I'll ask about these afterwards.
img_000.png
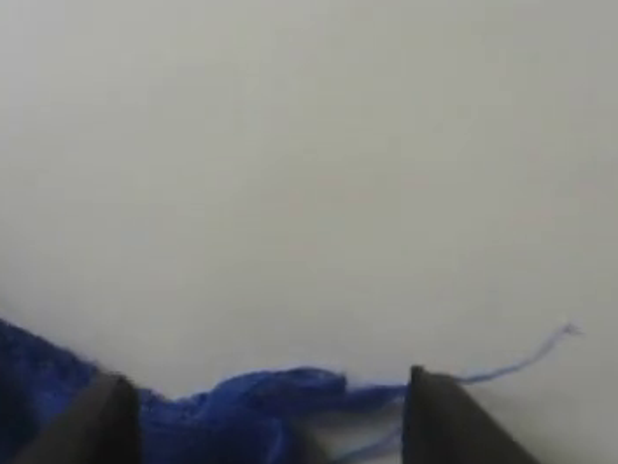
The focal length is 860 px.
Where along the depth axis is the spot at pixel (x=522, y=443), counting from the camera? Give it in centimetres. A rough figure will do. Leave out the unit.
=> 10
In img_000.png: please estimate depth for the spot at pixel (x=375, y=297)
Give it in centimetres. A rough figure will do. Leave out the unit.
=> 14
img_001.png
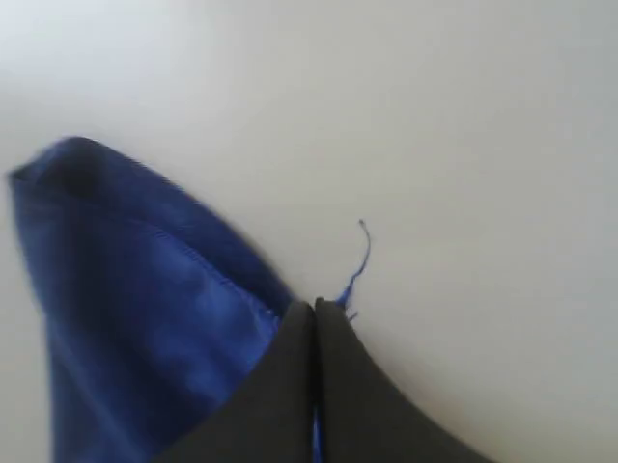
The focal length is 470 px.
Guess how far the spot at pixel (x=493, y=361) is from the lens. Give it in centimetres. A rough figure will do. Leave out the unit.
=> 19
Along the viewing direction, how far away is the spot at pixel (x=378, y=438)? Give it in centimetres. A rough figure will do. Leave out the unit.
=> 6
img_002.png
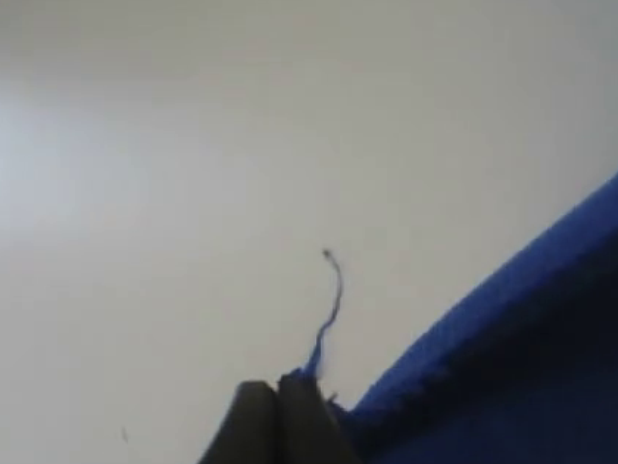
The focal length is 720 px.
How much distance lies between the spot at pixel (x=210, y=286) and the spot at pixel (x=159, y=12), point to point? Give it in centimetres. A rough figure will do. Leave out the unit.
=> 15
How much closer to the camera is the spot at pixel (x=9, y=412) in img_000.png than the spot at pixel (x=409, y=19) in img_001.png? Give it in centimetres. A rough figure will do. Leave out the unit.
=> 7
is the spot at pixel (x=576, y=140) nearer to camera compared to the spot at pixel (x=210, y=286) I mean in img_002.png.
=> yes
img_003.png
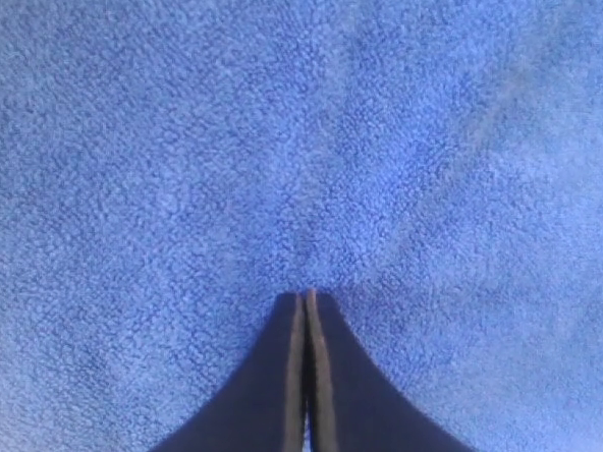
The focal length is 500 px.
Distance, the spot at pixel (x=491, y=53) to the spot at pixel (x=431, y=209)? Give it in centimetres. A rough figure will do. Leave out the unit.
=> 4
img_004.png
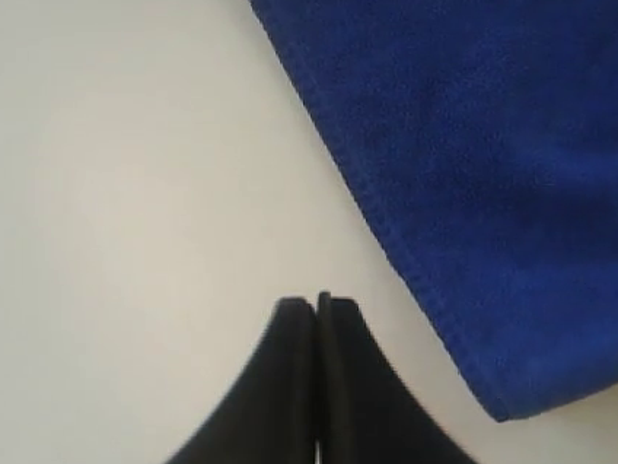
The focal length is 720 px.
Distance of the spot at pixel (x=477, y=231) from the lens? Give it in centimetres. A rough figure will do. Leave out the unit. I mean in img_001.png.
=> 19
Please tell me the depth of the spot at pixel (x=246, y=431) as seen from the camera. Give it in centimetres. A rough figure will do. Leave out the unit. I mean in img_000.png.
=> 13
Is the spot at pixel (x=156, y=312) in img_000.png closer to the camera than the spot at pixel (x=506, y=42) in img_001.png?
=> yes
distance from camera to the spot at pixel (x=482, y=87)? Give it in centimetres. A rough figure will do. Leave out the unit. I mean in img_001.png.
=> 19
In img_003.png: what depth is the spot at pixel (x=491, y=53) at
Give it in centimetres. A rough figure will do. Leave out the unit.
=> 11
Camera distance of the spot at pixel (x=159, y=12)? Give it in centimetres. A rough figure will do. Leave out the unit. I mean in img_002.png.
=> 39
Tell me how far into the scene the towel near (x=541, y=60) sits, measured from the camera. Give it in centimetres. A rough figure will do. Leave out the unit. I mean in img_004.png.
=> 23
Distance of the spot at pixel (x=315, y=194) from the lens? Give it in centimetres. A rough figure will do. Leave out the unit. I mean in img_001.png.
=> 21
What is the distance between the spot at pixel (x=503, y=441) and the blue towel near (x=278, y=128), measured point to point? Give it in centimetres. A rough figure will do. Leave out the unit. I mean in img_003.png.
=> 10
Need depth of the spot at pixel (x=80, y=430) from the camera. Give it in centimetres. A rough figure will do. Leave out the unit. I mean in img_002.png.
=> 42
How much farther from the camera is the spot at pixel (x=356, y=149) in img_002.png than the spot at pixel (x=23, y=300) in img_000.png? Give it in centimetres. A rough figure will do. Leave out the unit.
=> 18
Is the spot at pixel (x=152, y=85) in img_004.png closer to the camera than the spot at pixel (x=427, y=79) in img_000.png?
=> no
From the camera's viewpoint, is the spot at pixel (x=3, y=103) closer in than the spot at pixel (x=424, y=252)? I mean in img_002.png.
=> no
